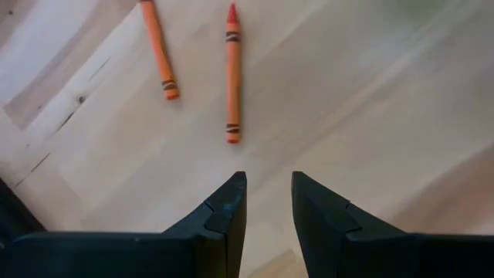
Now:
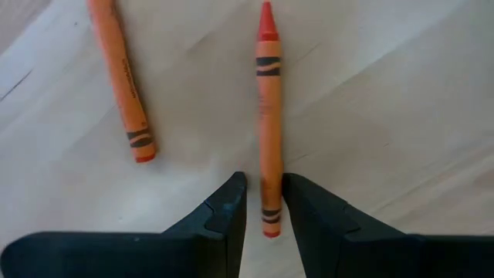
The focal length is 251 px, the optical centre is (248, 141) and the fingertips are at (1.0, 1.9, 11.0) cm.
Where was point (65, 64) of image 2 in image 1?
[130, 50]
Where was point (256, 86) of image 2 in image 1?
[225, 48]
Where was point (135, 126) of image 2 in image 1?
[166, 77]
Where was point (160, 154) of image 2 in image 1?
[180, 97]
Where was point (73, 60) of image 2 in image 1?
[134, 47]
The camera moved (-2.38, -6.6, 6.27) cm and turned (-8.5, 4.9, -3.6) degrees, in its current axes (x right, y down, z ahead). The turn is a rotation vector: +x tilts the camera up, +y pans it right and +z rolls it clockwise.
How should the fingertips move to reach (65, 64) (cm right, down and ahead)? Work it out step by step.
Same point in image 1: (130, 50)
Lens distortion: small
Without the rotation = (130, 50) rotated by (8.5, -4.9, 3.6) degrees = (101, -10)
Parallax in y = -10 - 64 = -74 px
Pixels from centre = -10 - 141 = -151 px
Depth = (focal length · move down - pixels from centre · move ahead) / parallax = (251 · (-6.6) - (-151) · 6.27) / (-74) = (-1656.6 - (-946.77)) / (-74) = -709.83 / (-74) = 9.6 cm
Right of the camera = (x - centre x) · depth / focal length = (65 - 248) · 9.6 / 251 = -7.0 cm
Down from the camera = (y - centre y) · depth / focal length = (64 - 141) · 9.6 / 251 = -2.9 cm
Offset = (right, down, depth) - fingertips = (-7.0, -2.9, 9.6) - (1.0, 1.9, 11.0) = (-8.0, -4.8, -1.4) cm
Would the fingertips close on that exact spot? no
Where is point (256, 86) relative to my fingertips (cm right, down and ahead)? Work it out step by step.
Same point in image 1: (225, 48)
Lens distortion: small
Without the rotation = (225, 48) rotated by (8.5, -4.9, 3.6) degrees = (208, -1)
Parallax in y = -1 - 86 = -87 px
Pixels from centre = -1 - 141 = -142 px
Depth = (focal length · move down - pixels from centre · move ahead) / parallax = (251 · (-6.6) - (-142) · 6.27) / (-87) = (-1656.6 - (-890.34)) / (-87) = -766.26 / (-87) = 8.8 cm
Right of the camera = (x - centre x) · depth / focal length = (256 - 248) · 8.8 / 251 = 0.3 cm
Down from the camera = (y - centre y) · depth / focal length = (86 - 141) · 8.8 / 251 = -1.9 cm
Offset = (right, down, depth) - fingertips = (0.3, -1.9, 8.8) - (1.0, 1.9, 11.0) = (-0.7, -3.8, -2.2) cm
Would the fingertips close on that exact spot? no
